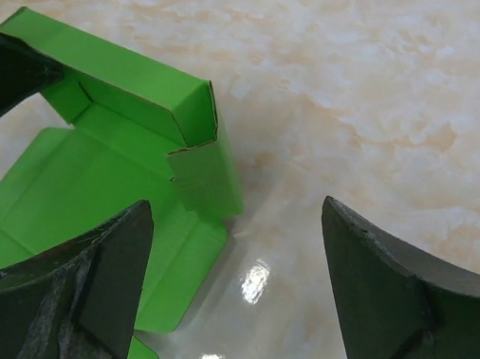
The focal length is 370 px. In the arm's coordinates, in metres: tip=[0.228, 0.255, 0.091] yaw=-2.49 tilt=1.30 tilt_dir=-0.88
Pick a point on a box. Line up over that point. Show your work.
Box: at (87, 175)
Where the gripper would land: (258, 246)
Error right in the image ≈ -0.107 m
Error up in the image ≈ 0.044 m
Image right, in the arm's axes = (cos(yaw), sin(yaw)) = (cos(-2.49), sin(-2.49)) = (-0.795, -0.606)
Image up, in the arm's axes = (-sin(yaw), cos(yaw)) = (0.606, -0.795)
Move = error right × image right + error up × image up = -0.107 × (-0.795, -0.606) + 0.044 × (0.606, -0.795) = (0.112, 0.030) m
Target = tip + move = (0.228, 0.255) + (0.112, 0.030) = (0.340, 0.285) m
Distance to move = √(0.112² + 0.030²) = 0.116 m
Lined up to begin with (within 0.02 m)? 0.116 ≥ 0.02, so no
